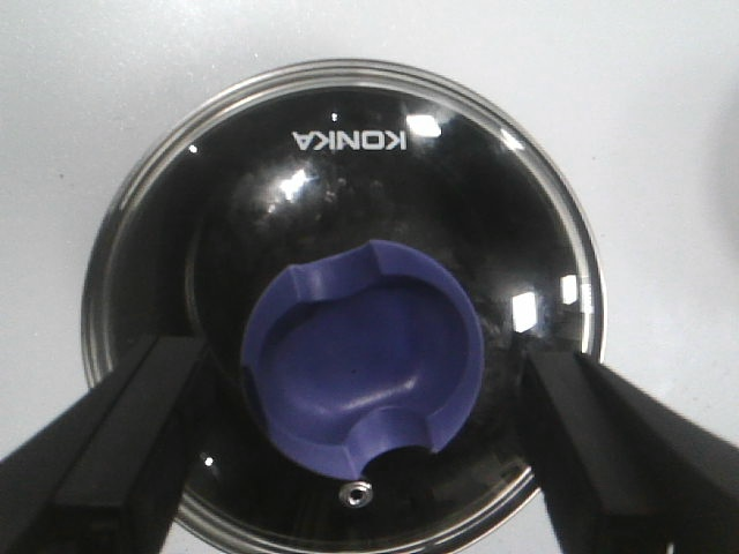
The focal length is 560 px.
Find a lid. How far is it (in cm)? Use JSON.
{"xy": [314, 161], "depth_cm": 17.4}
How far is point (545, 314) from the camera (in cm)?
19.3
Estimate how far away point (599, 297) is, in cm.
19.8
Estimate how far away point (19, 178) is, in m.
0.27
